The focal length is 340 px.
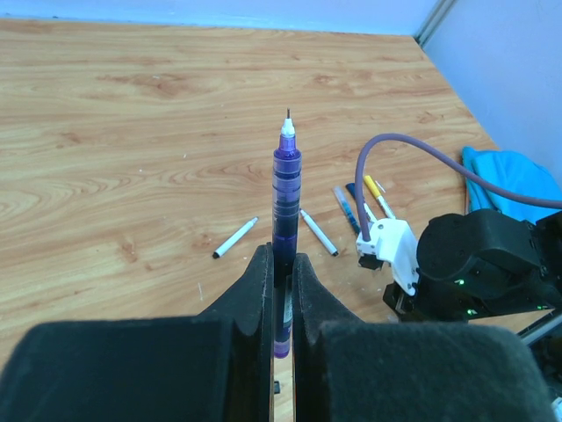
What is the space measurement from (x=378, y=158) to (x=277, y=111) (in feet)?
0.655

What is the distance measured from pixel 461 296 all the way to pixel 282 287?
0.284m

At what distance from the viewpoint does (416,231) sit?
561mm

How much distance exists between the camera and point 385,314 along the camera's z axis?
1.533ft

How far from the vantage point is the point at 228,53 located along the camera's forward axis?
2.085 feet

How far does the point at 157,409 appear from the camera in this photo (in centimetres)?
3.0

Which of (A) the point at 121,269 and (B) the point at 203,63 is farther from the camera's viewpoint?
(B) the point at 203,63

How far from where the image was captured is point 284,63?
0.672 metres

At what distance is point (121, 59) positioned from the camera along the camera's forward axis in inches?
21.51

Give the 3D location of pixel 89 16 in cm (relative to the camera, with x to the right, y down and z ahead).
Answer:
(-33.4, -33.4, 57.3)

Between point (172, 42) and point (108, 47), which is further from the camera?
point (172, 42)

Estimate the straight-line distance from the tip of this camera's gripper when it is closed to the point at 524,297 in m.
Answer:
0.234

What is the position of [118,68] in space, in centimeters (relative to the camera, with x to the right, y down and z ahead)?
(-26.4, -23.0, 53.6)

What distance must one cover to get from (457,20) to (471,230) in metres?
0.825

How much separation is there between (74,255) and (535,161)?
0.890 metres

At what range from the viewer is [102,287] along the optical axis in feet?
1.227

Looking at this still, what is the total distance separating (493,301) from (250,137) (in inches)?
15.75

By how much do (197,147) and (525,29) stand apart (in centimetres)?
74.0

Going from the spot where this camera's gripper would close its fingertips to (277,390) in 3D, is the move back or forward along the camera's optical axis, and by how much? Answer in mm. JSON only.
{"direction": "back", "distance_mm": 52}

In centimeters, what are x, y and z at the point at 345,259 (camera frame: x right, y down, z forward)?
(8.4, 6.5, 49.0)

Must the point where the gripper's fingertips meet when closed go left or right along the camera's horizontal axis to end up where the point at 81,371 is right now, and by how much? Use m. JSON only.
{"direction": "left", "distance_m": 0.018}

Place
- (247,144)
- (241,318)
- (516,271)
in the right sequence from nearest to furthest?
(241,318) < (516,271) < (247,144)

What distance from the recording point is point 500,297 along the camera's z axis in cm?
28.3

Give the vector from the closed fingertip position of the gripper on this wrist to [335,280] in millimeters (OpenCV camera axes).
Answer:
(68, 72, 319)

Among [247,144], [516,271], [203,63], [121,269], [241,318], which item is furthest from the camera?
[203,63]

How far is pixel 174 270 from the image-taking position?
16.06 inches
